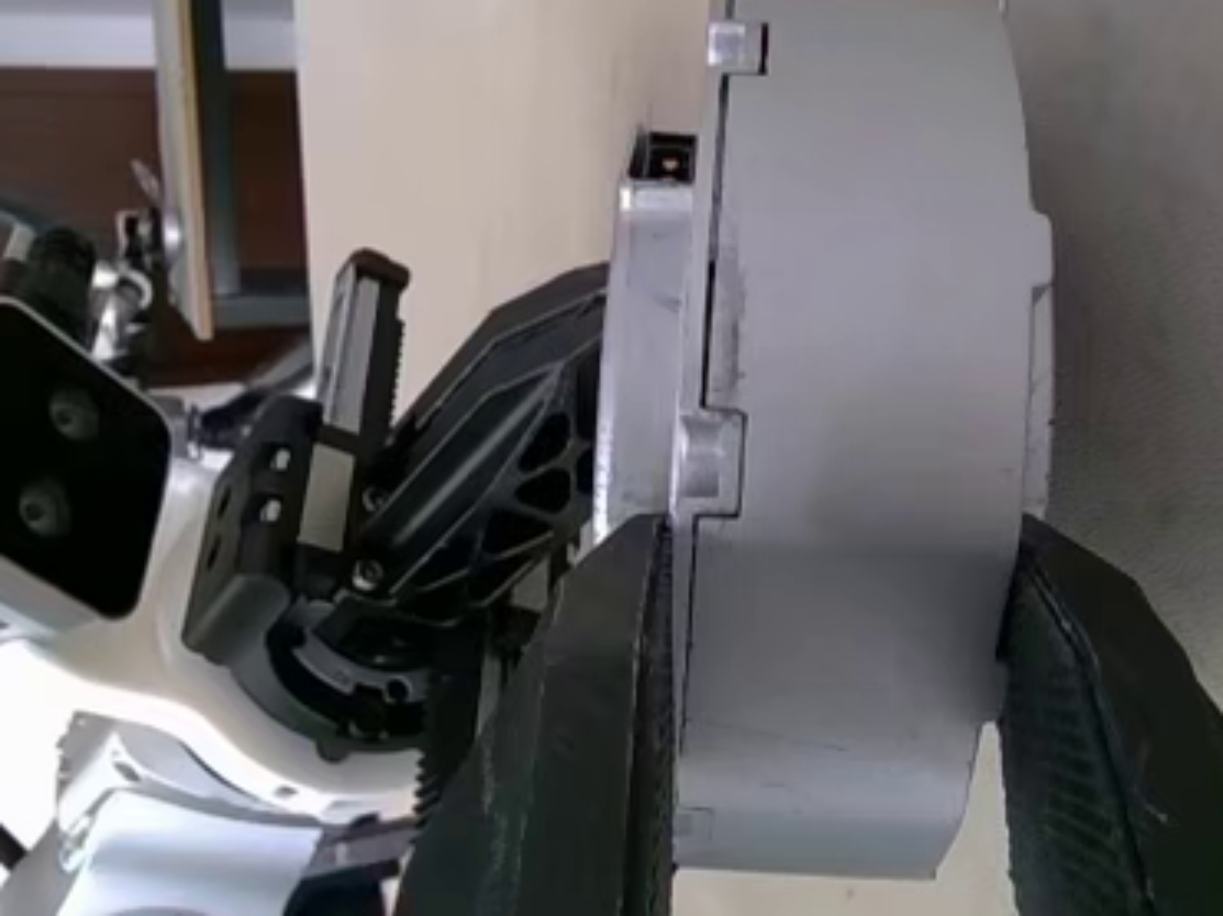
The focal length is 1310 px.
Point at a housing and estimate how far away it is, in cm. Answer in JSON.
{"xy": [865, 400], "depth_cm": 9.0}
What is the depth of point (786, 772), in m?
0.093
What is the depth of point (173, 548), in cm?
22.0
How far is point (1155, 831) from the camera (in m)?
0.067
